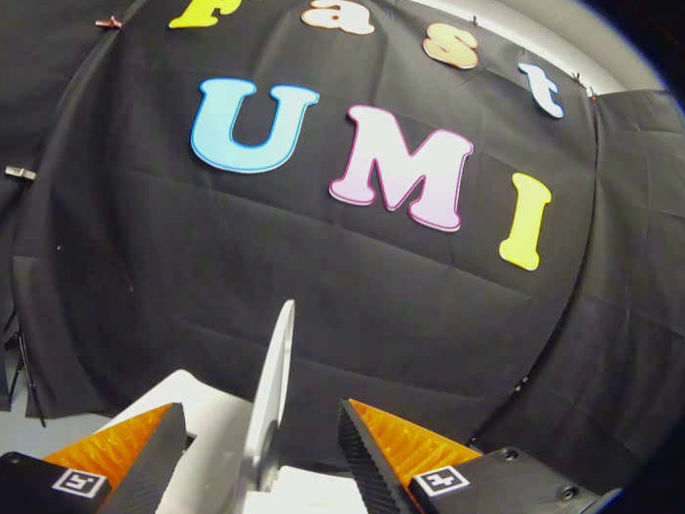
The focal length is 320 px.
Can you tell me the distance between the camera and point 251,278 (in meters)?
0.750

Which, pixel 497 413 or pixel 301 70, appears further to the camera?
pixel 497 413

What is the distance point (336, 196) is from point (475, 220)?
37.8cm

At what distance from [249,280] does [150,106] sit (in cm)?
66.2

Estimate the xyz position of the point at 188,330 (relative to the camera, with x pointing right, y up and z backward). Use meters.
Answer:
(-0.396, -0.220, -0.742)

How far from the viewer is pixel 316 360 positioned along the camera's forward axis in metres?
0.768

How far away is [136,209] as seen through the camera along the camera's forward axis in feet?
2.338

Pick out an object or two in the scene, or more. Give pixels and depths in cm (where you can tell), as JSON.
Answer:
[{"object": "booth wall", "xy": [141, 253], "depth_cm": 72.2}, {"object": "toilet lid", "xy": [273, 379]}]

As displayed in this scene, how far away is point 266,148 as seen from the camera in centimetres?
74.9

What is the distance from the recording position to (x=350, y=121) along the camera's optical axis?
0.773 m

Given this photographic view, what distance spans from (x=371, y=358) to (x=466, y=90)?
0.944m

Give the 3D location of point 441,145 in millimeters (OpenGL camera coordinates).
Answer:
(285, 342, -798)

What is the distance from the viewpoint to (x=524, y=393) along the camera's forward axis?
2.860ft

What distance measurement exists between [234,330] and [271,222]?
0.323 m

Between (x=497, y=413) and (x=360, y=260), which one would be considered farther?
(x=497, y=413)

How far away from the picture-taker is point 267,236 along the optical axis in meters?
0.751

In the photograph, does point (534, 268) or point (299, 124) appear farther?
point (534, 268)

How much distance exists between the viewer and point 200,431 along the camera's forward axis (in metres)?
0.344
